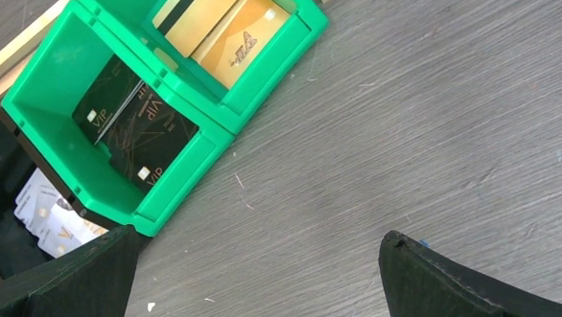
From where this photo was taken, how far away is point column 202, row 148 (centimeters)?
~35.0 centimeters
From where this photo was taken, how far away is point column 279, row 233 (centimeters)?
~36.2 centimeters
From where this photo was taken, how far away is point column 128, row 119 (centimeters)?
~40.0 centimeters
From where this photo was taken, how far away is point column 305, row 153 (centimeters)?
~36.3 centimeters
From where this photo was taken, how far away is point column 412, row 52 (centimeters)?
~34.6 centimeters
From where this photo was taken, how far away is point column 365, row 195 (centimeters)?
~34.4 centimeters
